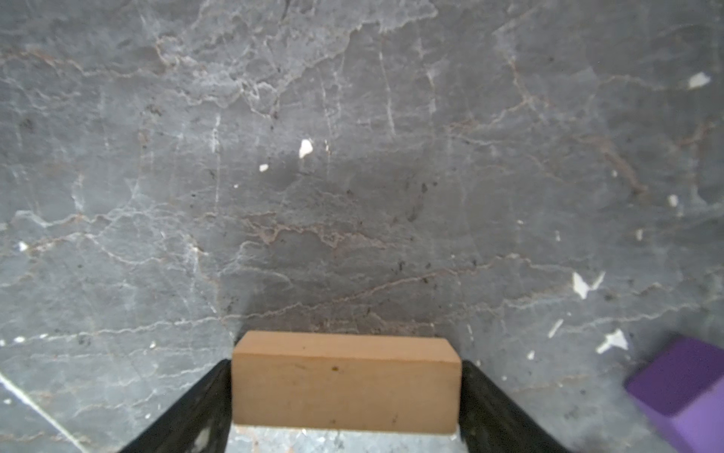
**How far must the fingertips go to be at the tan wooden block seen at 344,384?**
1.3 cm

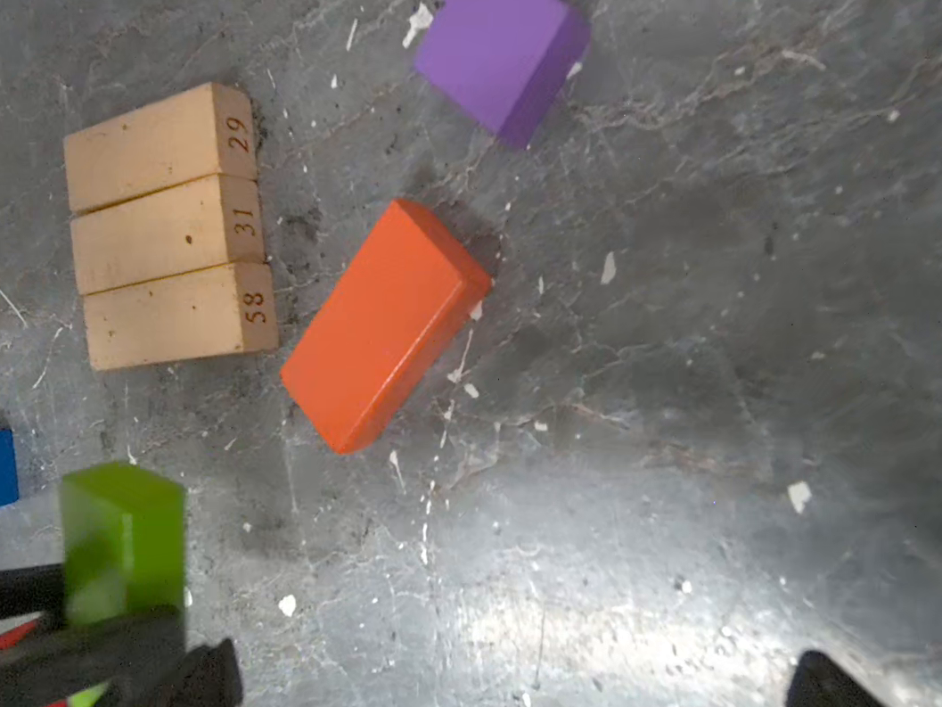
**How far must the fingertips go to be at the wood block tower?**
16.0 cm

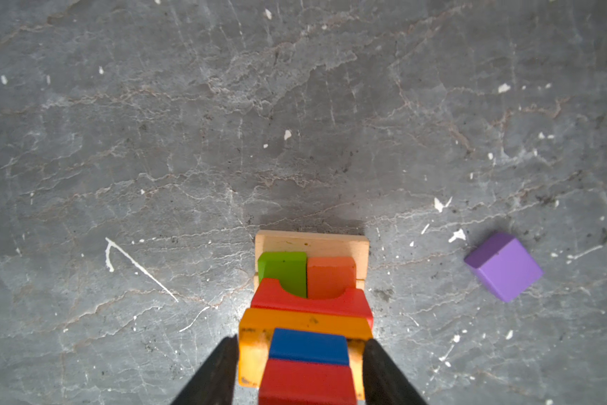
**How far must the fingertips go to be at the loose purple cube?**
14.1 cm

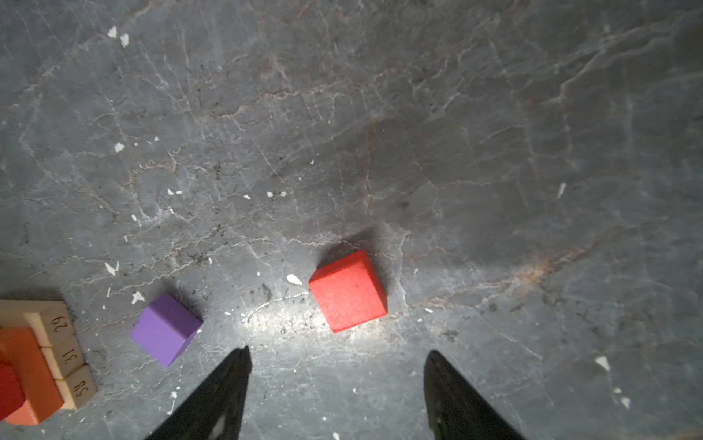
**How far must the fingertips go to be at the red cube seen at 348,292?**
3.1 cm

